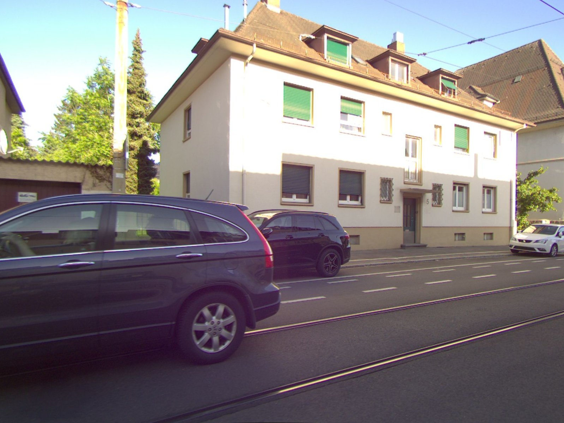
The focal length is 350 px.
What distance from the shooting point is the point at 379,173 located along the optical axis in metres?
15.3

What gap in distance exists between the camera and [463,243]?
1861 centimetres

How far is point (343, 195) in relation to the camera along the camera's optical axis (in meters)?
14.5

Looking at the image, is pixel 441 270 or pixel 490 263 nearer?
pixel 441 270

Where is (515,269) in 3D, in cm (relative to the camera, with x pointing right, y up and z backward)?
(690, -166, -1046)

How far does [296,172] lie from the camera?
13114mm

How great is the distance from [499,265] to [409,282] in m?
5.09

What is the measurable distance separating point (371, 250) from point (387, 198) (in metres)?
2.84

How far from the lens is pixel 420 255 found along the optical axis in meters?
13.1

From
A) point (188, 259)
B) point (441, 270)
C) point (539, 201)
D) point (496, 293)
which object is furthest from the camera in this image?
point (539, 201)

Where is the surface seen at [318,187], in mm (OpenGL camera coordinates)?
(1399, 899, -13525)

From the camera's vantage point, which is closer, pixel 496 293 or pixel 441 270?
pixel 496 293

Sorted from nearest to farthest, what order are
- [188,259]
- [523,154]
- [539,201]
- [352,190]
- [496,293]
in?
[188,259]
[496,293]
[352,190]
[539,201]
[523,154]

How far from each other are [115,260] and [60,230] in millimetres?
649

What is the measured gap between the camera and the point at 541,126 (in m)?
26.5

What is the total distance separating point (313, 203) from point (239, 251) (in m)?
9.86

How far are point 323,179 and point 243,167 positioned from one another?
350 cm

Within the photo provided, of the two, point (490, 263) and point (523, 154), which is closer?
point (490, 263)

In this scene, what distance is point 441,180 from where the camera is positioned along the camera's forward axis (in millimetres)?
17659

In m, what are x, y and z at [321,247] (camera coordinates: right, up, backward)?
(1.02, -0.90, -9.10)

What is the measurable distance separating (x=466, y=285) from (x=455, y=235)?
476 inches

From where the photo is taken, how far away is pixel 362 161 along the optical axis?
14.8m

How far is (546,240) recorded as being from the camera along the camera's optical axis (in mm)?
15495
